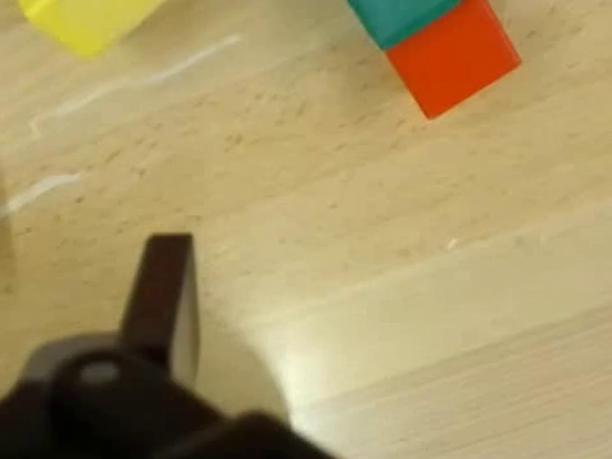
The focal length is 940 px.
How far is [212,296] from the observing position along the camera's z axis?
131 mm

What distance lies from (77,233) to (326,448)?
26.8 centimetres

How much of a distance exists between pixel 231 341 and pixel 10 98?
11.8 cm

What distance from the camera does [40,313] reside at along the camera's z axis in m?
0.356

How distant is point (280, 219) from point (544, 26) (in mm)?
112

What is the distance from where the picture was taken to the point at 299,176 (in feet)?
1.085

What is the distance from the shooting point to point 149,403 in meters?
0.106

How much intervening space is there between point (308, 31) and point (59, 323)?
0.475ft

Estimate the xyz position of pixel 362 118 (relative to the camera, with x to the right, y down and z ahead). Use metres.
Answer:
(0.020, -0.038, 0.323)

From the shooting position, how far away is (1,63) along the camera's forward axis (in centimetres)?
32.0

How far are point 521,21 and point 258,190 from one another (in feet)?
0.351

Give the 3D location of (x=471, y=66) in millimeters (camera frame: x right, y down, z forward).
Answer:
(50, -50, 284)

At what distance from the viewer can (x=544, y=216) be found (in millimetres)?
333

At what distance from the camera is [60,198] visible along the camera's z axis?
0.338m

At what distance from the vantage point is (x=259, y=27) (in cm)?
31.2

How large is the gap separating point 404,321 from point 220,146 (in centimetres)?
9.4

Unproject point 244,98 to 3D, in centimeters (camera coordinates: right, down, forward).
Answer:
(-2.1, -4.5, 32.1)

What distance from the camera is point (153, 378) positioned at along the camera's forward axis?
110 mm
